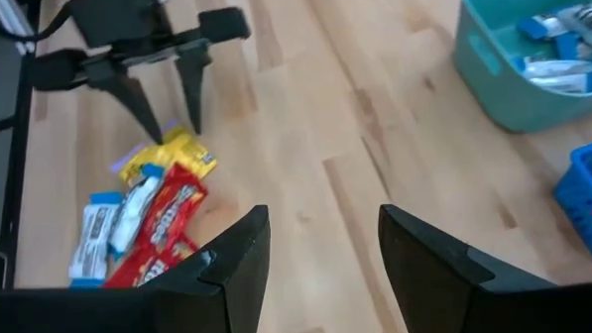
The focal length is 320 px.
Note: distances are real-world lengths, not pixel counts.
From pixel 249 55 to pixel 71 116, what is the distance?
224 millimetres

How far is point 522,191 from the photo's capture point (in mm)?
264

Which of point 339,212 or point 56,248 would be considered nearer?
point 339,212

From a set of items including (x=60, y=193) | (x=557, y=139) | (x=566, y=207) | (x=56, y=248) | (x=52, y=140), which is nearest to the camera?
(x=566, y=207)

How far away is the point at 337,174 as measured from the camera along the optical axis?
299mm

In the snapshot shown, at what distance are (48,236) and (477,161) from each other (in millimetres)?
418

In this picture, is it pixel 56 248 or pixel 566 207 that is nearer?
pixel 566 207

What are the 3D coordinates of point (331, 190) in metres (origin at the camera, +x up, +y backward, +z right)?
(-0.022, -0.294, 0.033)

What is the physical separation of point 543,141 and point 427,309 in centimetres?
28.1

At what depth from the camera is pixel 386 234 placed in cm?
9.9

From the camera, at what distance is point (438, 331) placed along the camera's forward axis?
0.071 meters

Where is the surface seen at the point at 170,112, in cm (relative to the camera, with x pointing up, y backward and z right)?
(6.0, -36.4, -14.1)

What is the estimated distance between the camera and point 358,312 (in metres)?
0.250

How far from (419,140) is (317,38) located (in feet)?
0.552

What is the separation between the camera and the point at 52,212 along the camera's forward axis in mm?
336

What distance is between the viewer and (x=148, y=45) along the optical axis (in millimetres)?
288

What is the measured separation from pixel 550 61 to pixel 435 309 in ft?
1.030

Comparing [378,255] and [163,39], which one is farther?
[163,39]

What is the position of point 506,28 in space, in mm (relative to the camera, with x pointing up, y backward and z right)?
(141, -323, 214)

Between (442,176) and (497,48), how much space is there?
0.358 ft

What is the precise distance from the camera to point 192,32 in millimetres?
296

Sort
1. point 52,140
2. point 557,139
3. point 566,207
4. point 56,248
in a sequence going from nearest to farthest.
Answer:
point 566,207 < point 557,139 < point 56,248 < point 52,140

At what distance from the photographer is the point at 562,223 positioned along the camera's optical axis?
249 millimetres
